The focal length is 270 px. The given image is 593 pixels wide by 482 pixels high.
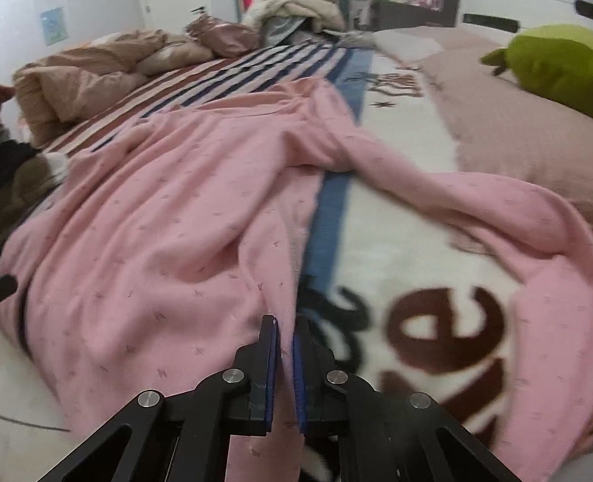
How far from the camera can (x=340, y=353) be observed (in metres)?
0.128

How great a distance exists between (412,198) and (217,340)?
164mm

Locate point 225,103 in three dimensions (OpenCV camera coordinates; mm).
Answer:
(-108, -218, 376)

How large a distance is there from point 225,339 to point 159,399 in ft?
0.225

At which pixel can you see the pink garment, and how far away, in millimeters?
(180, 221), 184 millimeters

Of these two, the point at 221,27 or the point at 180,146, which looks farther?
the point at 221,27

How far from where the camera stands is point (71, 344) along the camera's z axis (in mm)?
123

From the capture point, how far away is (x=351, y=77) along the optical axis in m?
0.514

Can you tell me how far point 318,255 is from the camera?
0.173m

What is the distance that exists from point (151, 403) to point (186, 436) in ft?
0.058

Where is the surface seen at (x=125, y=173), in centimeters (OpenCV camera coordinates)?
(-17.2, -7.2, 23.0)

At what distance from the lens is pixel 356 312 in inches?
5.65

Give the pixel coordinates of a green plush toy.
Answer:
(566, 68)

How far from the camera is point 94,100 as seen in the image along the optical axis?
542 millimetres

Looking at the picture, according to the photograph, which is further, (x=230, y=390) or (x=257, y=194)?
(x=257, y=194)

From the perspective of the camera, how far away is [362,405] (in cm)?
6.3

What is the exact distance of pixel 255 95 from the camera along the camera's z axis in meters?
0.381

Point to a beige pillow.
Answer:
(540,142)

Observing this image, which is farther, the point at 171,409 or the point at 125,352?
the point at 125,352

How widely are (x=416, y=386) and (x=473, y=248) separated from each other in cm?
10.3
